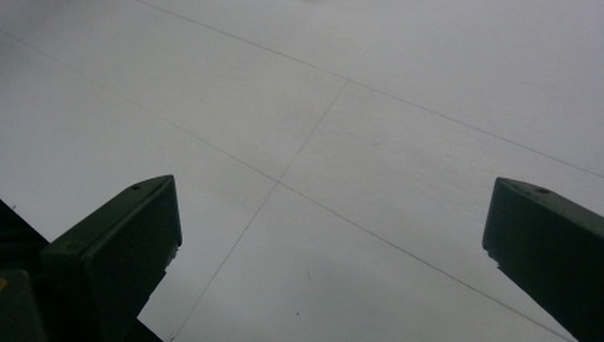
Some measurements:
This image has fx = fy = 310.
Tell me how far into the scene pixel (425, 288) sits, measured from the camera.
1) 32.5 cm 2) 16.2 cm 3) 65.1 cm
2
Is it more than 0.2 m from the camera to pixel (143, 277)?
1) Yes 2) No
2
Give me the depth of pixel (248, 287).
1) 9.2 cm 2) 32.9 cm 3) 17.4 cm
3
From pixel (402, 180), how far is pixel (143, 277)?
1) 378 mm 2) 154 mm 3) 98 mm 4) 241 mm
2
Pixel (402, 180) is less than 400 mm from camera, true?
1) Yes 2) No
1
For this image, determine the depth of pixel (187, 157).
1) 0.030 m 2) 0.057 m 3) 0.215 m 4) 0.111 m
3
